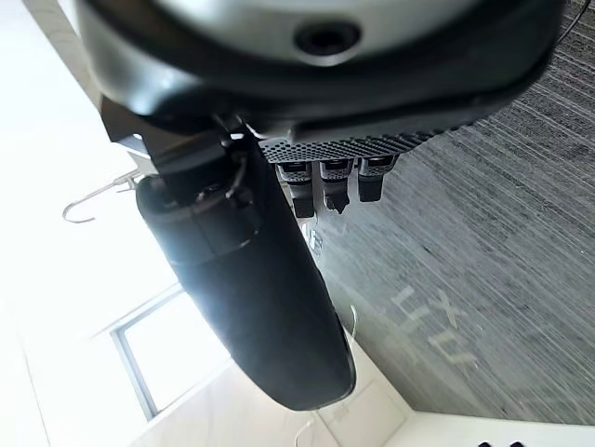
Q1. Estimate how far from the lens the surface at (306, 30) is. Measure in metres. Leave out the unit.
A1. 0.045

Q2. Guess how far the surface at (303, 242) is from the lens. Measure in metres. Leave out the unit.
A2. 0.083

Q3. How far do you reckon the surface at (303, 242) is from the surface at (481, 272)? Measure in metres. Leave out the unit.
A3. 1.141

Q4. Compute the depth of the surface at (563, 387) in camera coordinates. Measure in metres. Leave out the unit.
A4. 0.970

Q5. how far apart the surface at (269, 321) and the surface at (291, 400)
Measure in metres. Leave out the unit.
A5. 0.034

